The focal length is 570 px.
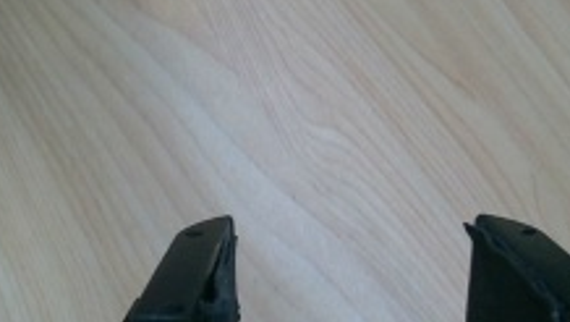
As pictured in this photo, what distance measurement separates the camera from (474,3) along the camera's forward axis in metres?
0.297

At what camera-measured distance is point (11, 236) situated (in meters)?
0.194

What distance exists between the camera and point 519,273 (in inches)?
3.13

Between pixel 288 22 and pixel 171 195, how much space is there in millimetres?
102

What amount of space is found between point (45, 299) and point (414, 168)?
150 millimetres

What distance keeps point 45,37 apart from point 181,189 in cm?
8.5

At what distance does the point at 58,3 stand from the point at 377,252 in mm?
165

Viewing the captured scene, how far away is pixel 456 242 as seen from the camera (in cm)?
22.7

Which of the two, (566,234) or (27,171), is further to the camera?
(566,234)

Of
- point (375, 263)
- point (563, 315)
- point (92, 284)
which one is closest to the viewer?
point (563, 315)

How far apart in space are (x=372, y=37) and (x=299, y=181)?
0.286 feet

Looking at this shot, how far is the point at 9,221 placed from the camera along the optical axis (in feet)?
0.643

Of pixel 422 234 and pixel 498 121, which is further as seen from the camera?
pixel 498 121

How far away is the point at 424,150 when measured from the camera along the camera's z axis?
0.807ft

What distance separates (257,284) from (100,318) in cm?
5.4

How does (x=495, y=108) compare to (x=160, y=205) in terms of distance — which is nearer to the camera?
(x=160, y=205)

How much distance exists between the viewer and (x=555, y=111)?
0.897 feet

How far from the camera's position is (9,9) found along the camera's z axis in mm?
238

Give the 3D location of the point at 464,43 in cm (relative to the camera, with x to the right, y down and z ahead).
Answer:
(8.8, -5.7, 28.2)

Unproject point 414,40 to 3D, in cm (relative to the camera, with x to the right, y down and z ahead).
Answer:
(6.2, -5.7, 27.6)

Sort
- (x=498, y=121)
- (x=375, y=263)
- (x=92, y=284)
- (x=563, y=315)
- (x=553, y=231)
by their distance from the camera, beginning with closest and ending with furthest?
(x=563, y=315) → (x=92, y=284) → (x=375, y=263) → (x=553, y=231) → (x=498, y=121)

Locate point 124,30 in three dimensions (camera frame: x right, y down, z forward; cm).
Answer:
(-6.6, -5.4, 24.4)

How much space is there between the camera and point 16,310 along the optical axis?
0.182 meters
